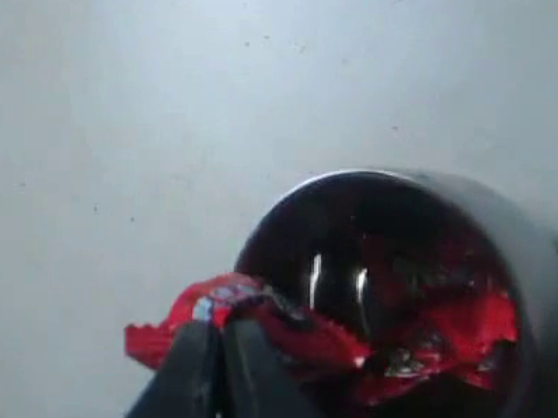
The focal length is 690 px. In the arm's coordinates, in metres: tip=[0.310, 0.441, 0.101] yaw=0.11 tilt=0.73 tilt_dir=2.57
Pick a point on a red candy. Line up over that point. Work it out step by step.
Red candy: pixel (201, 313)
Where the gripper would land: (388, 325)
Offset right in the picture ≈ -0.002 m
Offset up in the picture ≈ 0.010 m
Picture right, in the arm's axes = (cos(yaw), sin(yaw)) = (cos(0.11), sin(0.11)) = (0.994, 0.110)
Picture up, in the arm's axes = (-sin(yaw), cos(yaw)) = (-0.110, 0.994)
Move = offset right × picture right + offset up × picture up = -0.002 × (0.994, 0.110) + 0.010 × (-0.110, 0.994) = (-0.003, 0.010) m
Target = tip + move = (0.310, 0.441) + (-0.003, 0.010) = (0.307, 0.451) m
Length of the move = √((-0.003)² + 0.010²) = 0.010 m
Lined up already (within 0.02 m)? 0.010 < 0.02, so yes
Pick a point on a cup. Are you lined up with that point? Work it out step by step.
Cup: pixel (529, 247)
Where the gripper would land: (388, 325)
Offset right in the picture ≈ 0.039 m
Offset up in the picture ≈ 0.022 m
Picture right, in the arm's axes = (cos(yaw), sin(yaw)) = (cos(0.11), sin(0.11)) = (0.994, 0.110)
Picture up, in the arm's axes = (-sin(yaw), cos(yaw)) = (-0.110, 0.994)
Move = offset right × picture right + offset up × picture up = 0.039 × (0.994, 0.110) + 0.022 × (-0.110, 0.994) = (0.036, 0.026) m
Target = tip + move = (0.310, 0.441) + (0.036, 0.026) = (0.346, 0.467) m
Length of the move = √(0.036² + 0.026²) = 0.044 m
Lined up (within 0.02 m)? 0.044 ≥ 0.02, so no
